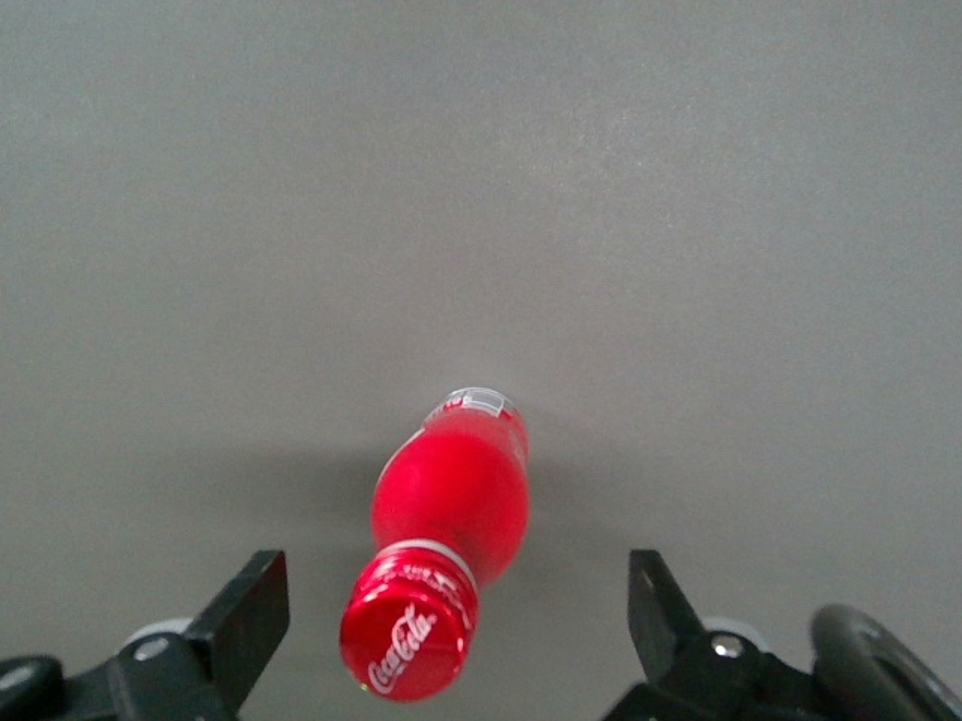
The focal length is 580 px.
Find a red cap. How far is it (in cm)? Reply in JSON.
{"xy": [409, 622], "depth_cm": 10.5}
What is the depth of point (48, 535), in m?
0.31
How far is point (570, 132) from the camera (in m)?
0.28
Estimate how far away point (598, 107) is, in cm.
28.1
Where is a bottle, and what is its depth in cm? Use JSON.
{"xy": [448, 509], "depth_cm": 14.2}
